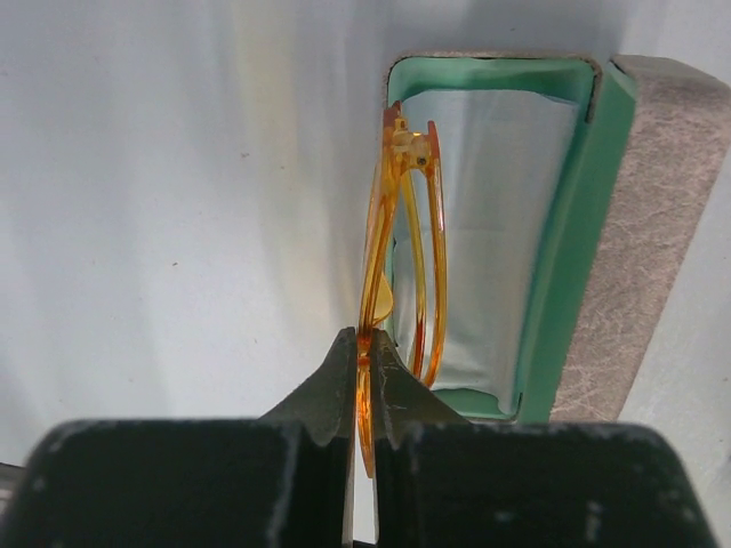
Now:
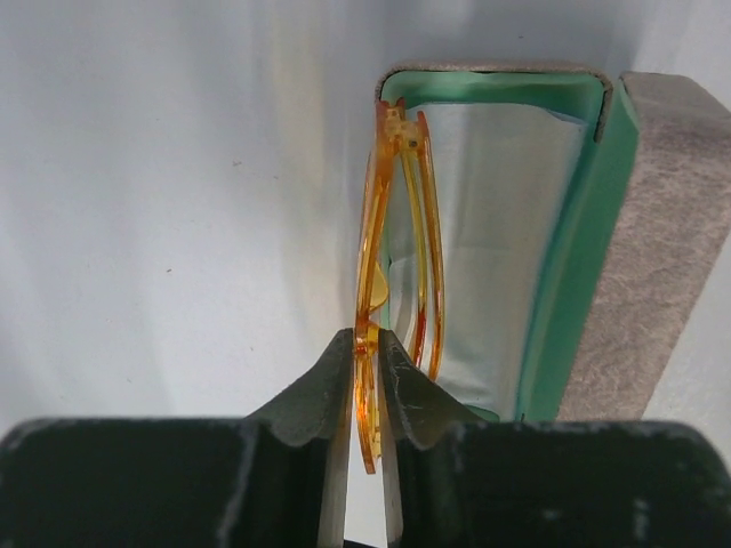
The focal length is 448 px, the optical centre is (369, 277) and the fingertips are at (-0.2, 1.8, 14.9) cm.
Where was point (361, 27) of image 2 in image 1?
[368, 21]
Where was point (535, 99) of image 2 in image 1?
[530, 85]
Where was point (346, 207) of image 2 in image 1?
[345, 192]
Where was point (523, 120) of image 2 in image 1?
[520, 104]
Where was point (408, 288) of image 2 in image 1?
[409, 269]
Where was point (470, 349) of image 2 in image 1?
[468, 331]
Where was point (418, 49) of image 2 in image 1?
[422, 40]
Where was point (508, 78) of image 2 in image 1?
[507, 64]
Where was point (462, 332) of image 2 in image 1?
[461, 314]
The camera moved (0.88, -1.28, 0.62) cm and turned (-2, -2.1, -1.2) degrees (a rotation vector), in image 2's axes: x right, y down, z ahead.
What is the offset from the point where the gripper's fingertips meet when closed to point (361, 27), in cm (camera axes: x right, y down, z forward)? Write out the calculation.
Match in image 1: (368, 21)
Lens distortion: small
Without the rotation = (368, 21) rotated by (2, 2.1, 1.2) degrees = (390, 0)
Disparity in x = 390 - 361 = 29 px
Pixels from centre = 390 - 369 = 21 px
Depth = (focal length * move right - pixels from centre * move ahead) / disparity = (448 * 0.88 - 21 * 0.62) / 29 = (394.24 - 13.02) / 29 = 381.22 / 29 = 13.1 cm
Right of the camera = (x - centre x) * depth / focal length = (361 - 369) * 13.1 / 448 = -0.2 cm
Down from the camera = (y - centre y) * depth / focal length = (27 - 277) * 13.1 / 448 = -7.3 cm
From the fingertips = (right, down, depth) - fingertips = (-0.2, -7.3, 13.1) - (-0.2, 1.8, 14.9) = (0.0, -9.1, -1.8) cm
Is that point where the fingertips would close? no
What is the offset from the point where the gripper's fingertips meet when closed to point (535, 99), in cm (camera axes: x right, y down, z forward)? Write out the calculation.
Match in image 1: (530, 85)
Lens distortion: small
Without the rotation = (530, 85) rotated by (2, 2.1, 1.2) degrees = (556, 67)
Disparity in y = 67 - 99 = -32 px
Pixels from centre = 67 - 277 = -210 px
Depth = (focal length * move down - pixels from centre * move ahead) / disparity = (448 * (-1.28) - (-210) * 0.62) / (-32) = (-573.44 - (-130.2)) / (-32) = -443.24 / (-32) = 13.9 cm
Right of the camera = (x - centre x) * depth / focal length = (535 - 369) * 13.9 / 448 = 5.2 cm
Down from the camera = (y - centre y) * depth / focal length = (99 - 277) * 13.9 / 448 = -5.5 cm
From the fingertips = (right, down, depth) - fingertips = (5.2, -5.5, 13.9) - (-0.2, 1.8, 14.9) = (5.4, -7.3, -1.0) cm
Is that point where the fingertips would close? no
